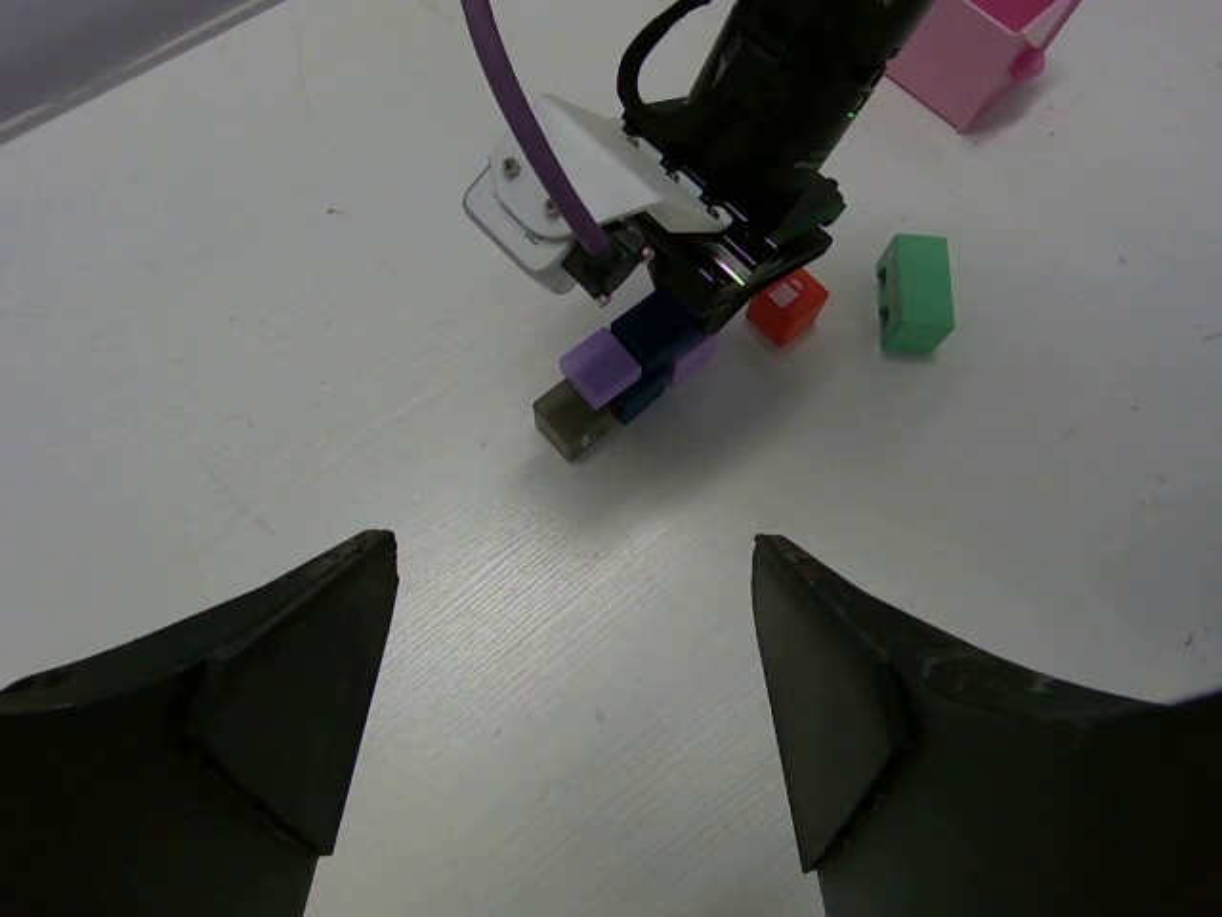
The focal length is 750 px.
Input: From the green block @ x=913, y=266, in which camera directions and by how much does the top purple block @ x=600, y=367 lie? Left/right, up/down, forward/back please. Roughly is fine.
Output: left by 0.17 metres; down by 0.06 metres; back by 0.04 metres
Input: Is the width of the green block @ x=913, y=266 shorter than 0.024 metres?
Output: no
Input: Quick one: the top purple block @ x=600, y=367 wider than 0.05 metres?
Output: no
